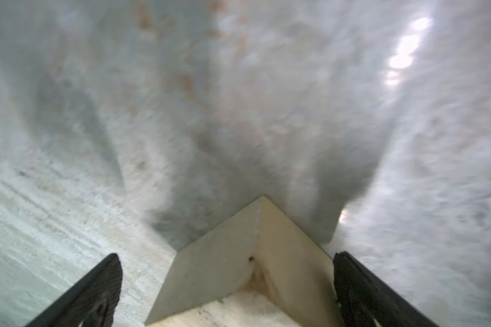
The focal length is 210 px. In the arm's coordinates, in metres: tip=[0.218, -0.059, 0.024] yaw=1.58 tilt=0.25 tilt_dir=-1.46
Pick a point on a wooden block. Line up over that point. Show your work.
Wooden block: pixel (250, 279)
Spot straight below the gripper: (224, 266)
Gap right in the image ≈ 0.012 m
Gap up in the image ≈ 0.020 m, ignoring height (the point only appears below the landing spot because of the viewpoint)
Image right, in the arm's axes = (cos(yaw), sin(yaw)) = (cos(1.58), sin(1.58)) = (-0.009, 1.000)
Image up, in the arm's axes = (-sin(yaw), cos(yaw)) = (-1.000, -0.009)
Move = gap right × image right + gap up × image up = 0.012 × (-0.009, 1.000) + 0.020 × (-1.000, -0.009) = (-0.020, 0.012) m
New position = tip + move = (0.218, -0.059) + (-0.020, 0.012) = (0.198, -0.047) m
Length of the move = √((-0.020)² + 0.012²) = 0.023 m
Lined up to begin with (within 0.02 m)? 0.023 ≥ 0.02, so no
